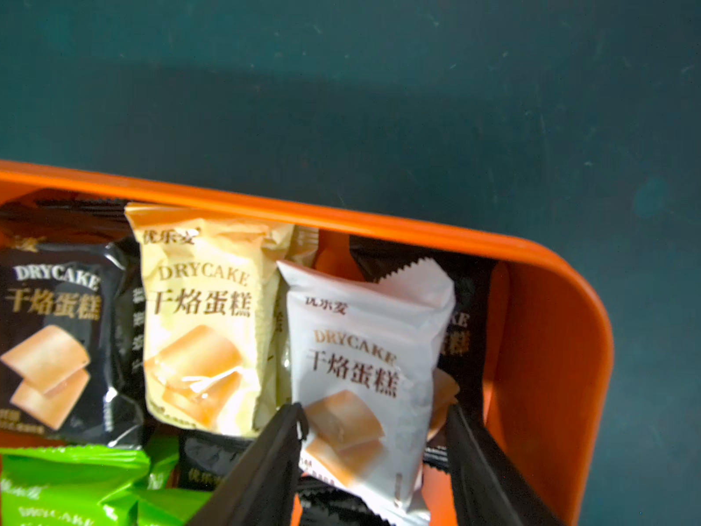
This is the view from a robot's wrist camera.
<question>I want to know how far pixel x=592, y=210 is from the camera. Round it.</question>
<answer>11 centimeters</answer>
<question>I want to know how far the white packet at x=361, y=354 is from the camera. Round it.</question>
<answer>8 centimeters</answer>
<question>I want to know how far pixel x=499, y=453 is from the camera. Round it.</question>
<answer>7 centimeters</answer>
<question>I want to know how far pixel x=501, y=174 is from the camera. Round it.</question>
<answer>11 centimeters</answer>
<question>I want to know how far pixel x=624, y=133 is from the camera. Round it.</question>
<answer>11 centimeters</answer>
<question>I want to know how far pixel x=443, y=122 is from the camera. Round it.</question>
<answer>11 centimeters</answer>
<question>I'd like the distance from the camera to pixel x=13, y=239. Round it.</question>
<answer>10 centimeters</answer>
